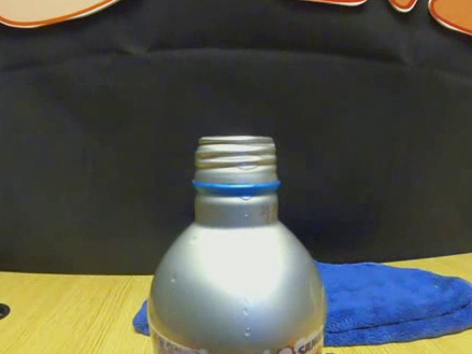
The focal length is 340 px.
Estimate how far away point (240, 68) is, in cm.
32.5
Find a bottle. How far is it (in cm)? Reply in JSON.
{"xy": [239, 301], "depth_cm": 8.9}
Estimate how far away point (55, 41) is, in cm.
29.8
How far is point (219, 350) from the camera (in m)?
0.09
